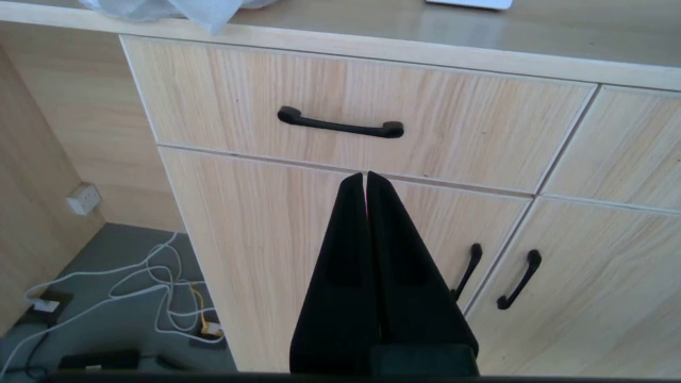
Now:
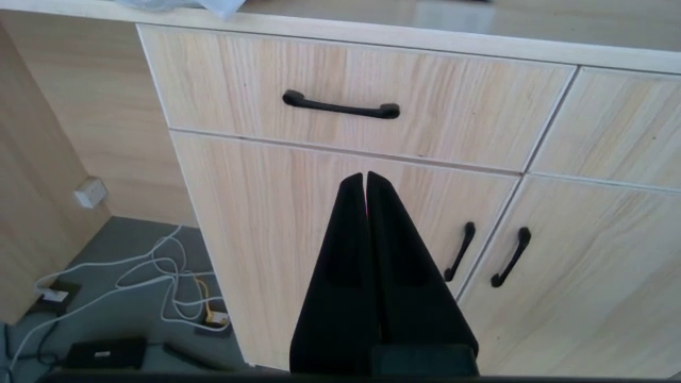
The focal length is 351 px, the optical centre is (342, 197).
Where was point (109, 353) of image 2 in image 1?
[100, 367]
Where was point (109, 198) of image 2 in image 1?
[103, 204]
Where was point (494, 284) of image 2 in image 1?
[501, 306]
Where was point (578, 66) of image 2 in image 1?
[599, 84]
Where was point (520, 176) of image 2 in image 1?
[532, 197]
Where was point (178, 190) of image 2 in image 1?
[173, 197]
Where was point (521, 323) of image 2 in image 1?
[528, 345]
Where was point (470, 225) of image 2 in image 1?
[477, 246]
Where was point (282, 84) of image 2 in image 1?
[277, 100]
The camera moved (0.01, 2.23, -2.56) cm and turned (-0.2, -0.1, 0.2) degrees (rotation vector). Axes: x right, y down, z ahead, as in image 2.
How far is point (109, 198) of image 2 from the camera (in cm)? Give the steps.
Match in image 1: (103, 204)
Lens distortion: small
Corrected for the turn = (103, 204) rotated by (0.2, 0.1, -0.2) degrees = (104, 204)
Parallax in y = 204 − 198 = 6 px, too small to triangulate
Estimated depth ≈ 129.6 cm
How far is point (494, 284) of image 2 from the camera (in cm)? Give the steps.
Match in image 1: (501, 306)
Lens distortion: small
Corrected for the turn = (501, 306) rotated by (0.2, 0.1, -0.2) degrees = (502, 304)
Parallax in y = 304 − 284 = 20 px
Pixels from centre = 304 − 197 = 107 px
Depth = (focal length × move down − pixels from centre × move ahead) / parallax = (351 × 2.23 − 107 × (-2.56)) / 20 = (782.73 − (-273.92)) / 20 = 1056.65 / 20 = 52.8 cm
